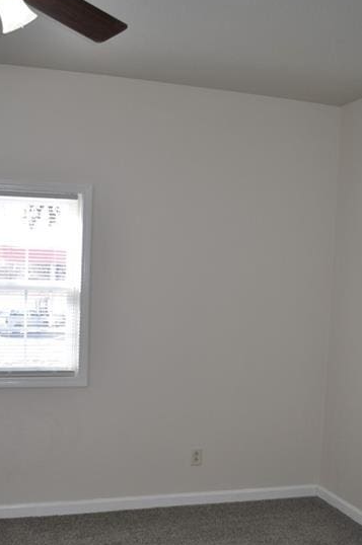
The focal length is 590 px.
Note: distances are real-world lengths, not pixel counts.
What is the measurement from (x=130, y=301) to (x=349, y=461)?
173cm

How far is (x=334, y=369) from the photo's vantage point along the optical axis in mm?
3948

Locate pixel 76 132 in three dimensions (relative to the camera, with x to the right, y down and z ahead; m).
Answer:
(-0.62, -0.84, 3.58)

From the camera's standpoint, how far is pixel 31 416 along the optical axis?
11.5 feet

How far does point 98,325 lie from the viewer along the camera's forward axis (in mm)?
3628

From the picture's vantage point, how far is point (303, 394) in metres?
3.99

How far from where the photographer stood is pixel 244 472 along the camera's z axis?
12.8 feet

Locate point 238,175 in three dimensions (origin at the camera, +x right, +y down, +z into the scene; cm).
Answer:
(37, -62, 385)

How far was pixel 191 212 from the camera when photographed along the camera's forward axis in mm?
3769

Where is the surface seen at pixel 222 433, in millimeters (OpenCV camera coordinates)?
(275, 1064, 3840)

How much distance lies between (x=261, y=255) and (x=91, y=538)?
203cm

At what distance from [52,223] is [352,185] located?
6.32 feet

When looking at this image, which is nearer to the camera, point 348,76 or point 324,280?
point 348,76

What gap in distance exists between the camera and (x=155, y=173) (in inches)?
146

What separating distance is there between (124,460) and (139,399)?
0.40m

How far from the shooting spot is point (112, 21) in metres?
2.10

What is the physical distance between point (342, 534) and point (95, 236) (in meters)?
2.30

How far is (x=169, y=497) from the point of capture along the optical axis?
3729 mm

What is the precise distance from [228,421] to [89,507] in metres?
1.04
